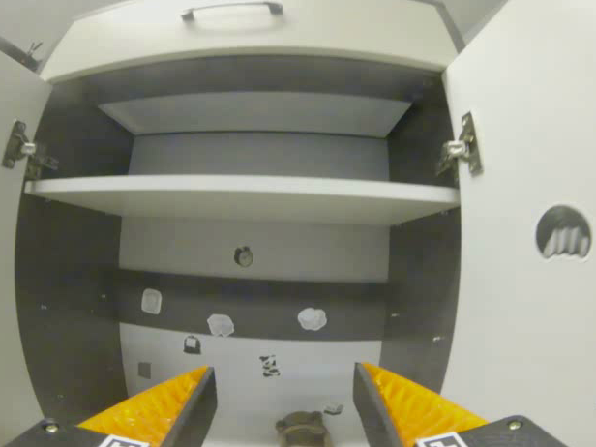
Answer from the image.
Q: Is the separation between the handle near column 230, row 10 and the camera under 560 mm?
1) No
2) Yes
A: 2)
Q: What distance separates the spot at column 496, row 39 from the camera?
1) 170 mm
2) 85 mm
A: 1)
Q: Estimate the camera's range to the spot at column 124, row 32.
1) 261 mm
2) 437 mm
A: 1)
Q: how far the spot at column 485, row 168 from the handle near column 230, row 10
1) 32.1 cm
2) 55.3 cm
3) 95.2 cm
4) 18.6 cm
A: 1)
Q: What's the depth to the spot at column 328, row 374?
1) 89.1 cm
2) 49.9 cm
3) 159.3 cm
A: 2)
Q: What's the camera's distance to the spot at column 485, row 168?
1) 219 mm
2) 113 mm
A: 1)
